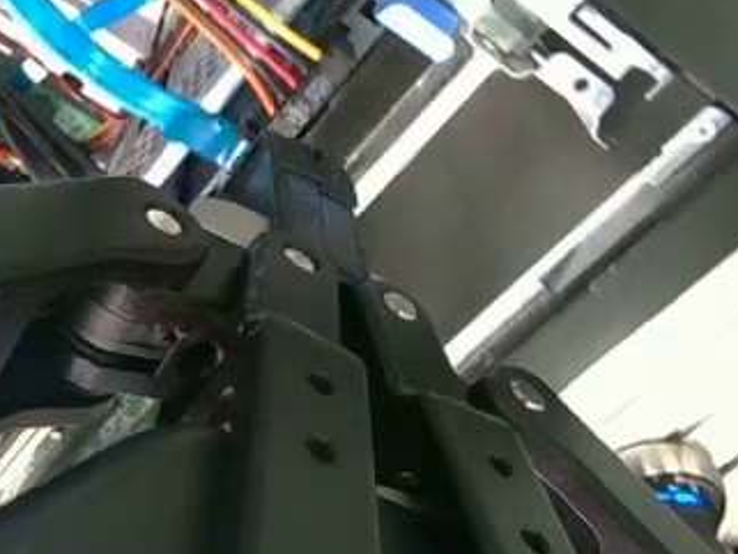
[request] So how much further back is the spot at pixel column 378, row 256 than the spot at pixel column 348, row 166, then?
[reply] 120 mm
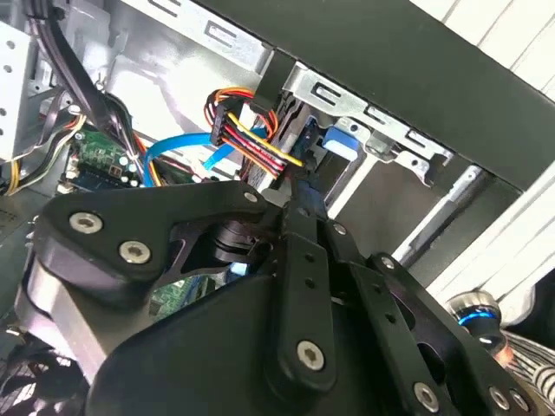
[request] So how much further back is the spot at pixel column 195, row 81 than the spot at pixel column 394, row 178, then?
[reply] 39 mm
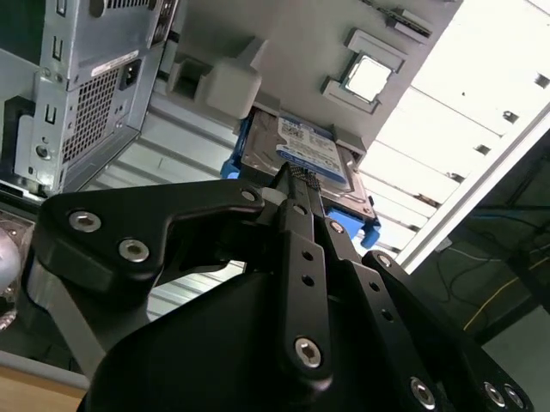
[request] So how much further back is the spot at pixel column 379, row 172 than the spot at pixel column 473, row 13, then?
[reply] 89 mm
